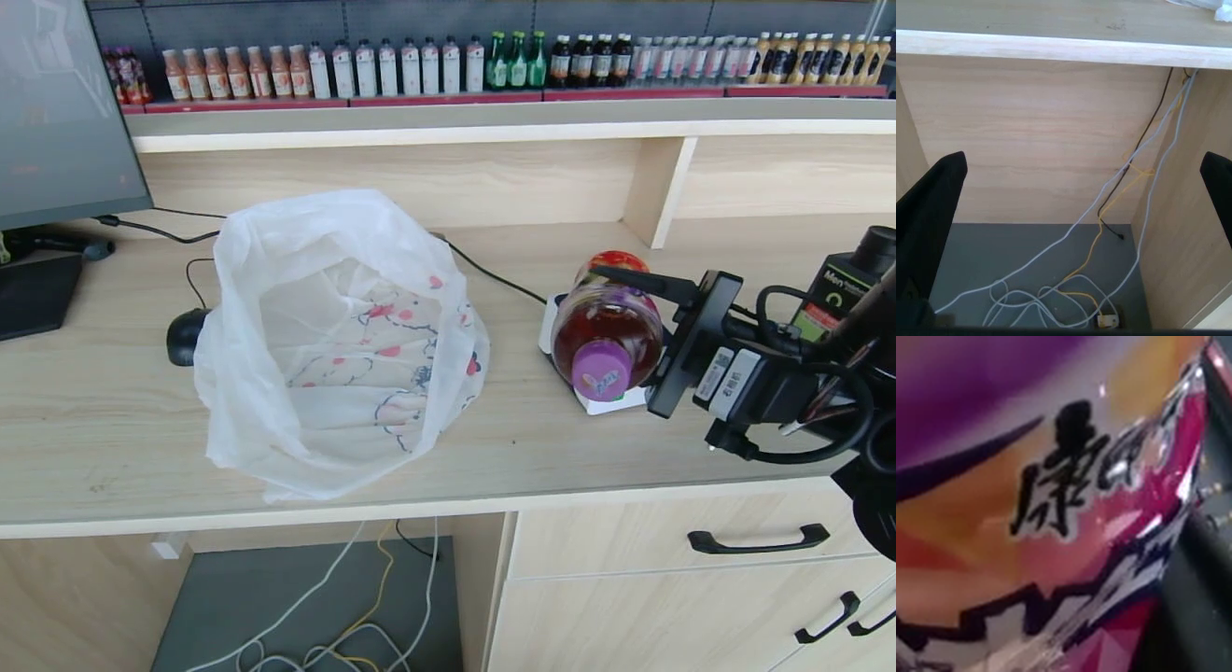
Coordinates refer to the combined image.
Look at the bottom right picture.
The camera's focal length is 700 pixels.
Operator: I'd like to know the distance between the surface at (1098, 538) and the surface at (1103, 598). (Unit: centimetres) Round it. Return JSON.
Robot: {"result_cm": 1}
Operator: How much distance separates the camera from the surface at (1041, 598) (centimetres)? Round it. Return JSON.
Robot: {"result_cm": 7}
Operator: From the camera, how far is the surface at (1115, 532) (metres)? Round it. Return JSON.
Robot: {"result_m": 0.07}
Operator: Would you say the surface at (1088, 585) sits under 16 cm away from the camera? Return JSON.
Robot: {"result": true}
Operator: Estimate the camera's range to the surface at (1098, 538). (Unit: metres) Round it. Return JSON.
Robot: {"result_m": 0.07}
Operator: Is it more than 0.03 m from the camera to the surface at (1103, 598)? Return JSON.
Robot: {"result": true}
